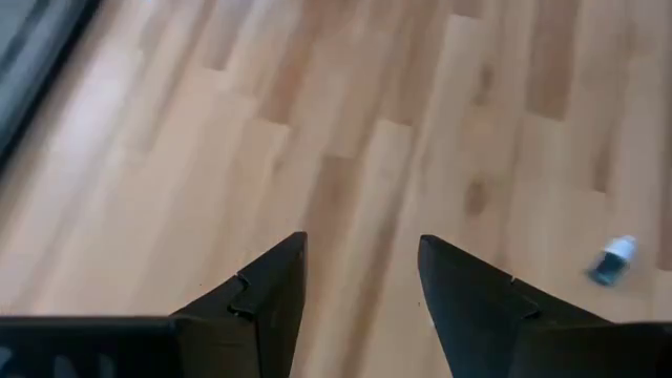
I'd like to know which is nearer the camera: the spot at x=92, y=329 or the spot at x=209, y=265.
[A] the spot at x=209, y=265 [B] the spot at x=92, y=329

B

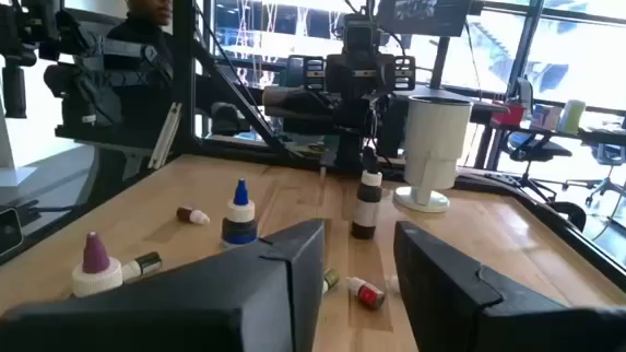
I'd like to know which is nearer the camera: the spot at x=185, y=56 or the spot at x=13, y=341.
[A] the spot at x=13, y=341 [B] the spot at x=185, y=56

A

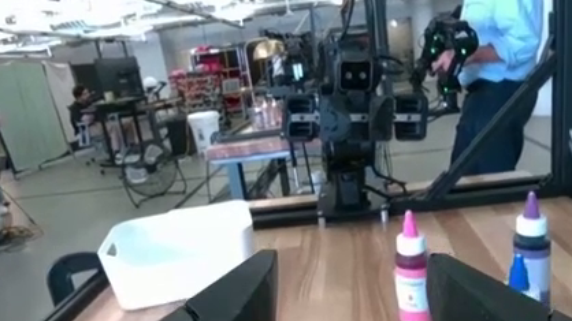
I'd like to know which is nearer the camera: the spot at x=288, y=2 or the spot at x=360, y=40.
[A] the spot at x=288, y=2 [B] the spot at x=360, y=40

B

